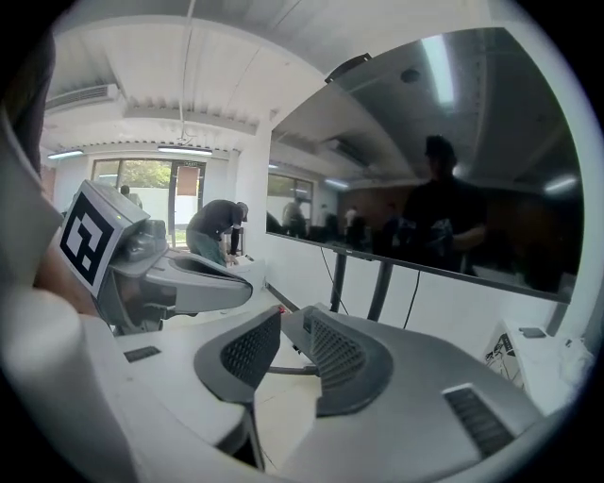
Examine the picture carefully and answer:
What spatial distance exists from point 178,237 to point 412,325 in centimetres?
443.1

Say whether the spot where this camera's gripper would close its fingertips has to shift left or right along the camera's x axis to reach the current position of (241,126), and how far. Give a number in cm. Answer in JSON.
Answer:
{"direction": "left", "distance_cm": 102.8}

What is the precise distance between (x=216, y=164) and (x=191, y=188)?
895 millimetres

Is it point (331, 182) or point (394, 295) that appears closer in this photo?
point (331, 182)

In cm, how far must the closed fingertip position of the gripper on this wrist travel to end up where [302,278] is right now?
134.5

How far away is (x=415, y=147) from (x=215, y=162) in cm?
421.0

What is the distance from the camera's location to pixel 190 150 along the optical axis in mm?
2179

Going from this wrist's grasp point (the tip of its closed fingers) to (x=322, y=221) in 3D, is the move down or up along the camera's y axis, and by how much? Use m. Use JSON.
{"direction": "up", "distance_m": 0.120}

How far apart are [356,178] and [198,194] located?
13.016 feet

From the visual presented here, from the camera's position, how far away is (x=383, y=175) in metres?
0.337

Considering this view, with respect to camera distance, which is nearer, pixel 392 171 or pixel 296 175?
pixel 392 171

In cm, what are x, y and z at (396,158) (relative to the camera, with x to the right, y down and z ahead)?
(25.4, -20.9, 30.1)

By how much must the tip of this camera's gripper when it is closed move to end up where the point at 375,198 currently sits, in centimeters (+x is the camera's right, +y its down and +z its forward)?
(21.8, -16.6, 25.7)

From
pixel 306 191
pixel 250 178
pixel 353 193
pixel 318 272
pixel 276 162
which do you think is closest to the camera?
pixel 353 193

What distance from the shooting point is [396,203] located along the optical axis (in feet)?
1.043

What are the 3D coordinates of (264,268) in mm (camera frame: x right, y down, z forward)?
(-497, 420, 1983)

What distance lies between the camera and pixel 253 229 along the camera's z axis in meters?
2.390

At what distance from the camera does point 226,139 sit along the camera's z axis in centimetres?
255.5

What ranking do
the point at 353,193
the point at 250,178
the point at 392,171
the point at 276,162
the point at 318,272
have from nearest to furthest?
the point at 392,171
the point at 353,193
the point at 276,162
the point at 318,272
the point at 250,178

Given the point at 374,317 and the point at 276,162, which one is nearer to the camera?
the point at 374,317

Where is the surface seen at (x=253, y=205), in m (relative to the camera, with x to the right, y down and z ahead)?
(-0.799, -0.587, 2.375)

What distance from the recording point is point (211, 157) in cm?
303.7

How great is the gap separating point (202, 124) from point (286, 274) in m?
2.709

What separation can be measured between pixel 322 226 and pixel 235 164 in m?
3.631

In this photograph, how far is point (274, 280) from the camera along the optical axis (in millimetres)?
1875

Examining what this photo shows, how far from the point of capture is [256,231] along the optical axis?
229.1 centimetres

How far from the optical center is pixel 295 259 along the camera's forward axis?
4.843ft
